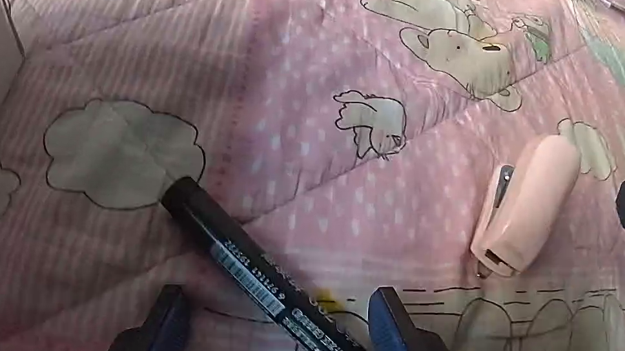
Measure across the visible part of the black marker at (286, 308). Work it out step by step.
True span ≈ 1.3 cm
Endpoints: (274, 321), (303, 291)
Span in pixels = √((303 - 274)² + (321 - 291)²) = 42 px
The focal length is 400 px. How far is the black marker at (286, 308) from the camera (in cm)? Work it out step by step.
Distance = focal length · true span / span in pixels = 400 · 1.3 / 42 = 12.4 cm
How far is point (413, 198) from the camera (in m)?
0.154
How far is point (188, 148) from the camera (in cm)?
14.5
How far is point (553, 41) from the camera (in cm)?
24.5
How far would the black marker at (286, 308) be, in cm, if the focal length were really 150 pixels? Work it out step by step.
Distance = focal length · true span / span in pixels = 150 · 1.3 / 42 = 4.6 cm
